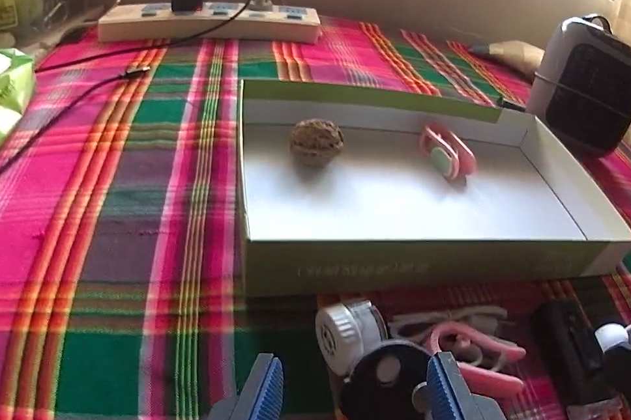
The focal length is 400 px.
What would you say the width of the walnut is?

around 3.1 cm

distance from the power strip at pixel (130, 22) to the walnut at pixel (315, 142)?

around 31.2 cm

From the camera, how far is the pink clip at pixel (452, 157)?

around 25.8 cm

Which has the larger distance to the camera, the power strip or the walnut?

the power strip

